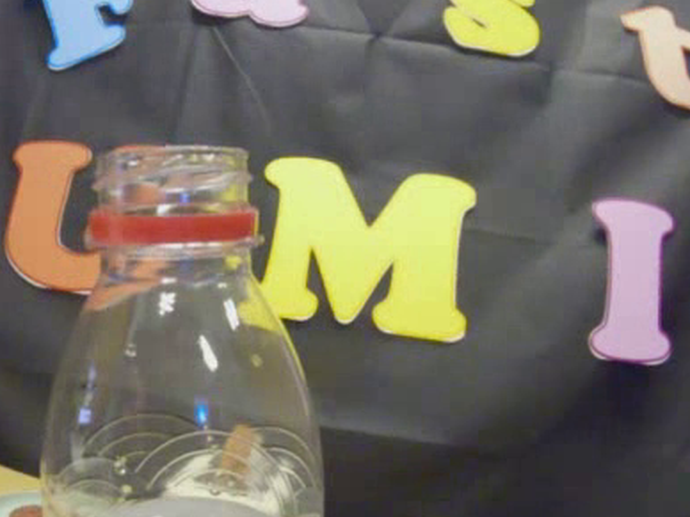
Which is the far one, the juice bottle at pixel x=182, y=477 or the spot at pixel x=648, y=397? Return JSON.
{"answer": "spot at pixel x=648, y=397"}
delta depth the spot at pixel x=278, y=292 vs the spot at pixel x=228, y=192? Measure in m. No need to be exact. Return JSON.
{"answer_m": 0.80}
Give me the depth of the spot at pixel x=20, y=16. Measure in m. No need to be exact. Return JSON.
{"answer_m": 1.09}
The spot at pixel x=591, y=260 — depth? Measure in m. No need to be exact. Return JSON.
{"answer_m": 0.90}
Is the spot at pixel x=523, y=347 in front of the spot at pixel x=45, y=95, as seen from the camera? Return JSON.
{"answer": true}
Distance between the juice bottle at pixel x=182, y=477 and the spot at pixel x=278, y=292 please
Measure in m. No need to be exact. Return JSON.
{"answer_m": 0.82}
